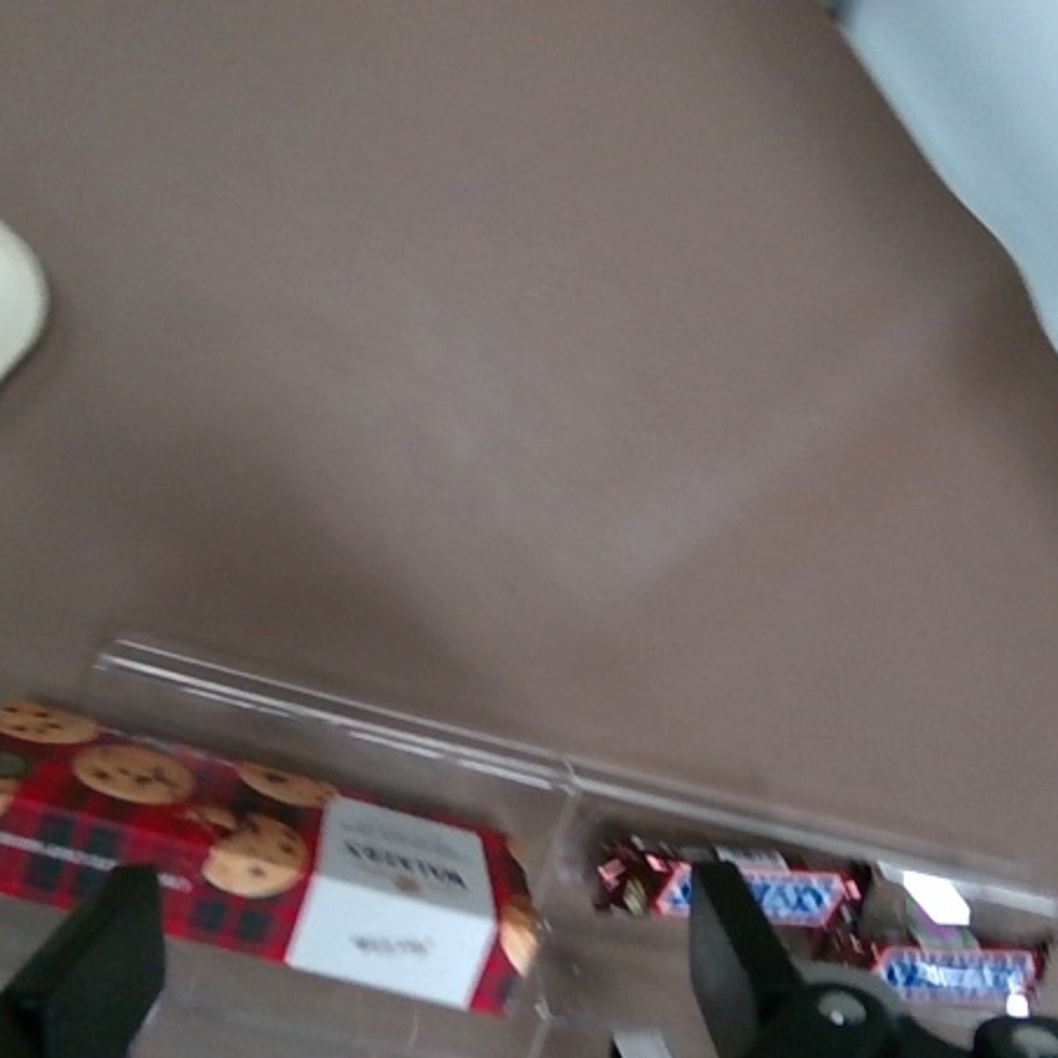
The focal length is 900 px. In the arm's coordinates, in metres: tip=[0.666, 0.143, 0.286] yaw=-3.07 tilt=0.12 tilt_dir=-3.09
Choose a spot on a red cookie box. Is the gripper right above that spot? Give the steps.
Red cookie box: at (204, 851)
Where the gripper would land: (403, 594)
Error right in the image ≈ -0.079 m
Error up in the image ≈ -0.076 m
Image right, in the arm's axes = (cos(yaw), sin(yaw)) = (cos(-3.07), sin(-3.07)) = (-0.997, -0.072)
Image up, in the arm's axes = (-sin(yaw), cos(yaw)) = (0.072, -0.997)
Move = error right × image right + error up × image up = -0.079 × (-0.997, -0.072) + (-0.076) × (0.072, -0.997) = (0.073, 0.081) m
Target = tip + move = (0.666, 0.143) + (0.073, 0.081) = (0.739, 0.224) m
Length of the move = √(0.073² + 0.081²) = 0.109 m
Lined up (within 0.02 m)? 0.109 ≥ 0.02, so no
